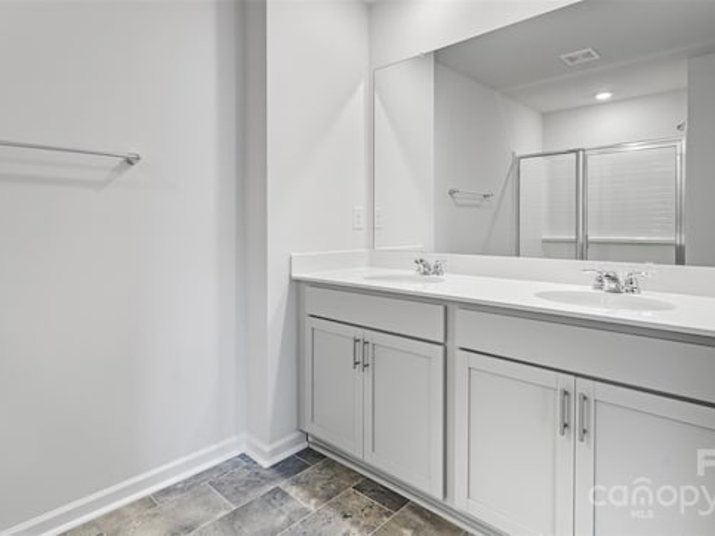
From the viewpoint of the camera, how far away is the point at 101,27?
5.45 feet

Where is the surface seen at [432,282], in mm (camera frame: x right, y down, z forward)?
(356, 66, 2053)

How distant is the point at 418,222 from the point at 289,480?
1370 mm

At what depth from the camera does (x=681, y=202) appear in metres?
1.50

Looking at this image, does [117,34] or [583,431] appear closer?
[583,431]

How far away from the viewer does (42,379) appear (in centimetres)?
157

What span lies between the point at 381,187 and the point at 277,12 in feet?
3.21

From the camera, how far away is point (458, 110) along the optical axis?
85.0 inches

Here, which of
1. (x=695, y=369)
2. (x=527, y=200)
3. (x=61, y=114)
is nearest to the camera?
(x=695, y=369)

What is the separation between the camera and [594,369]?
1.17m

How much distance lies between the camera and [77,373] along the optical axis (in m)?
1.65

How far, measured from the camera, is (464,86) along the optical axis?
2126 millimetres

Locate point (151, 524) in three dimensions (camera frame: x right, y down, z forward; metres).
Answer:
(-0.74, 0.93, 1.63)

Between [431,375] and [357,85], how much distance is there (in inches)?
65.4

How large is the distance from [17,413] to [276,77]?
1641 mm

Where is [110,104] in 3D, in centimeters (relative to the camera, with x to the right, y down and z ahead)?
(-92, -61, 169)

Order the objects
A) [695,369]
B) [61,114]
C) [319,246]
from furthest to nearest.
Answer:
[319,246]
[61,114]
[695,369]

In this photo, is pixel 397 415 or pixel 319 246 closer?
pixel 397 415

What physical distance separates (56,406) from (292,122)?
1.49 metres

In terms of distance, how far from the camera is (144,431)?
6.00ft

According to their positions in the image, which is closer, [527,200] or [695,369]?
[695,369]

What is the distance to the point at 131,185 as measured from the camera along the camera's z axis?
1755 mm

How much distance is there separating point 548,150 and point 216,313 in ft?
5.34
